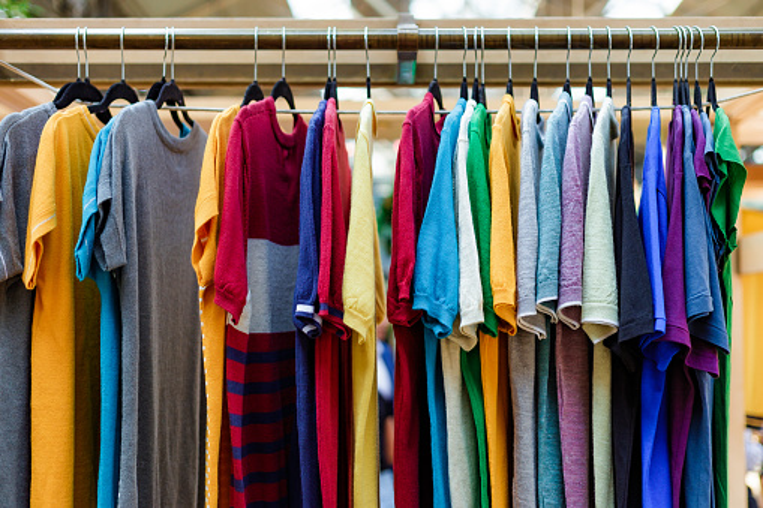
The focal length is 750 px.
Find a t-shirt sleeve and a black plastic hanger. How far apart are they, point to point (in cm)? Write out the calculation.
T-shirt sleeve: pixel (502, 237), depth ≈ 83.4 cm
Black plastic hanger: pixel (173, 92), depth ≈ 97.3 cm
Gap across the image ≈ 44.6 cm
Depth gap = 97.3 - 83.4 = 13.9 cm
Straight-line distance = √(gap across the image² + depth gap²) = √(44.6² + 13.9²) = 46.7 cm
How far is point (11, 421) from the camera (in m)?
0.84
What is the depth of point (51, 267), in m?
0.85
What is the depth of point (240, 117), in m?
0.86
